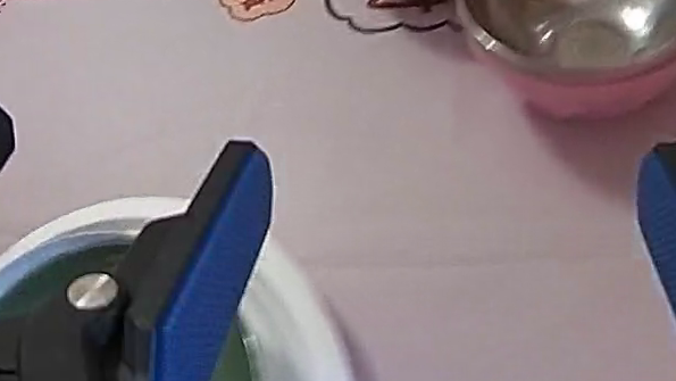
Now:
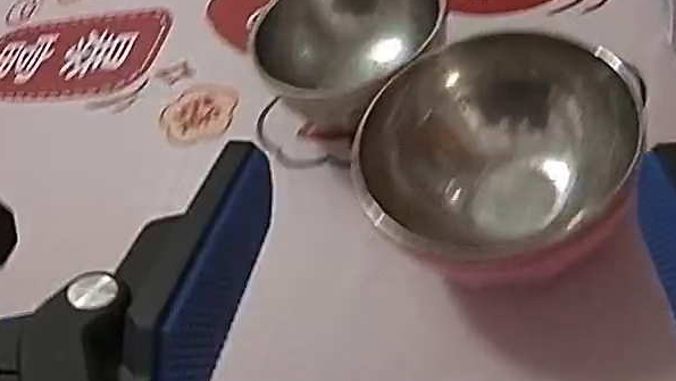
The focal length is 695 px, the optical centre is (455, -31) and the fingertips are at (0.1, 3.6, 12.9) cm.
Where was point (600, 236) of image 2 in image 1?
out of view
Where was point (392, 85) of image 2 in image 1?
out of view
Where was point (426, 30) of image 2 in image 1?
out of view
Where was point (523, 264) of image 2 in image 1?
[615, 90]
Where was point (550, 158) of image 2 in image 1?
[632, 4]
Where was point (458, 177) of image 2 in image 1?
[549, 20]
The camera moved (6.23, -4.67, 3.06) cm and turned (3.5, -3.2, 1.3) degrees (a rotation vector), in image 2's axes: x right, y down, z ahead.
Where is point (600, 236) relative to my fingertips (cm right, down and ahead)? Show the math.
In image 1: out of view, so can't triangulate
Depth ≈ 24.1 cm
Right of the camera ≈ 5.4 cm
Down from the camera ≈ 9.9 cm
From the fingertips = (right, down, depth) − fingertips = (5.4, 9.9, 24.1) − (0.1, 3.6, 12.9) = (5.3, 6.3, 11.2) cm
Between the fingers? no
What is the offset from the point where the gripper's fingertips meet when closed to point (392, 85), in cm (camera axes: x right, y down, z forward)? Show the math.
In image 1: out of view, so can't triangulate
Depth ≈ 31.0 cm
Right of the camera = (x − centre x) × depth ÷ focal length = (392 − 455) × 31.0 ÷ 695 = -2.8 cm
Down from the camera = (y − centre y) × depth ÷ focal length = (85 − (-31)) × 31.0 ÷ 695 = 5.2 cm
From the fingertips = (right, down, depth) − fingertips = (-2.8, 5.2, 31.0) − (0.1, 3.6, 12.9) = (-2.9, 1.6, 18.1) cm
Between the fingers? no
